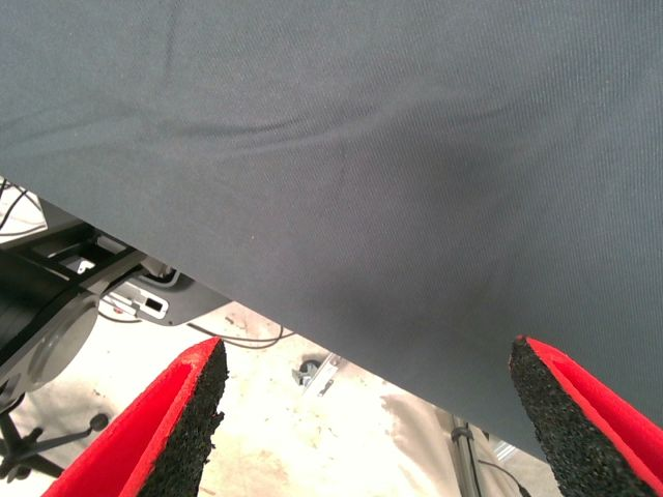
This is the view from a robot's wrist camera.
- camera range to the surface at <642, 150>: 6.0 inches.
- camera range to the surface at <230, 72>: 6.0 inches.
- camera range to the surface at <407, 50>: 5.6 inches.
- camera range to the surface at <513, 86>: 5.7 inches.
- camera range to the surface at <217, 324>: 66.3 inches.
